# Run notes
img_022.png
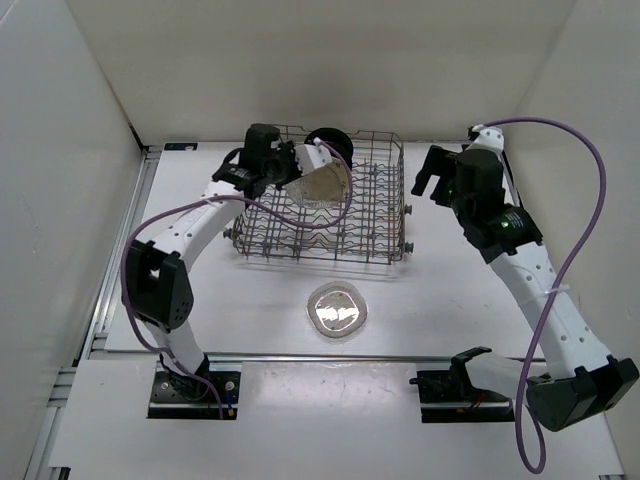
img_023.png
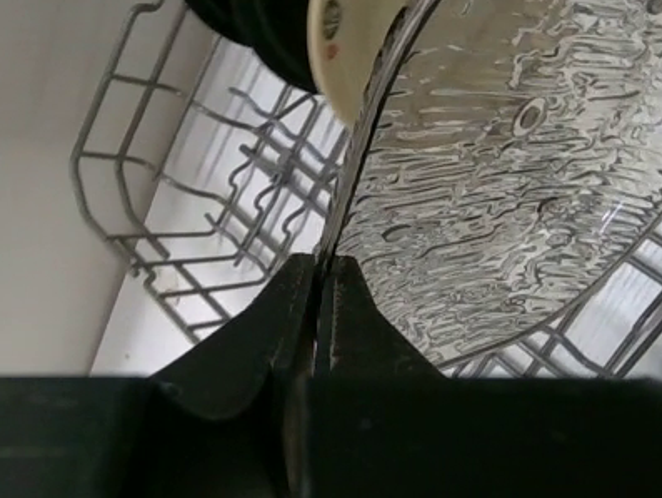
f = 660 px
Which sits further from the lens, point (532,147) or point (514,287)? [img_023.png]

Point (514,287).

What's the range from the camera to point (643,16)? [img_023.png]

15.7 cm.

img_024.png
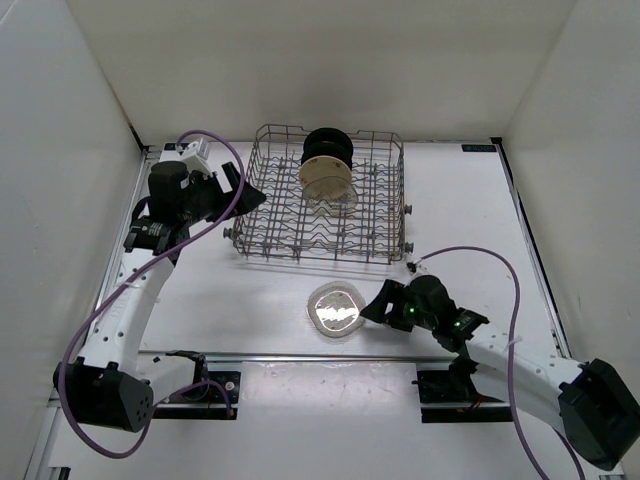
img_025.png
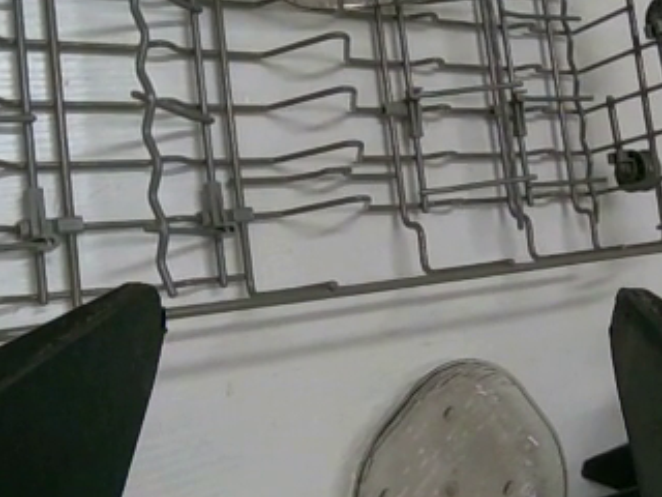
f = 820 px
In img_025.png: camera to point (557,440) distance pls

52.4 cm.

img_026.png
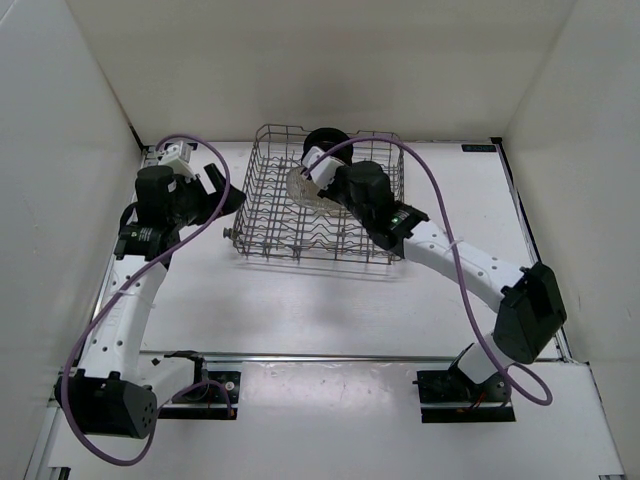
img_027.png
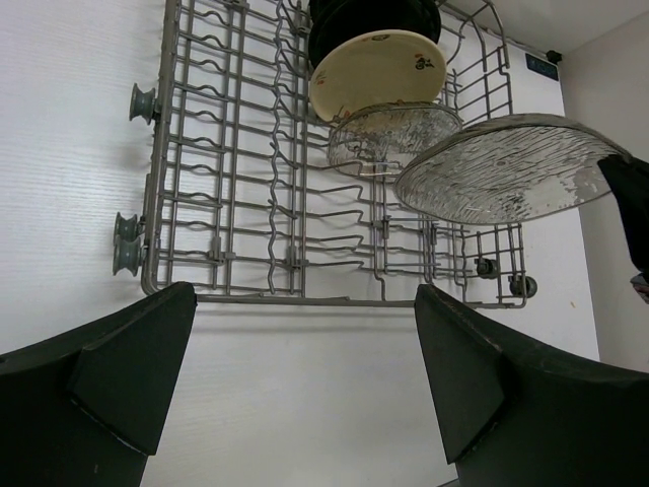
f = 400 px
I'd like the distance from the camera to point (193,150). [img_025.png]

42.3 cm.

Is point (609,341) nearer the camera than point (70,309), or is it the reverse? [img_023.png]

Point (609,341).

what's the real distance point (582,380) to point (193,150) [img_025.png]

30.2 cm.

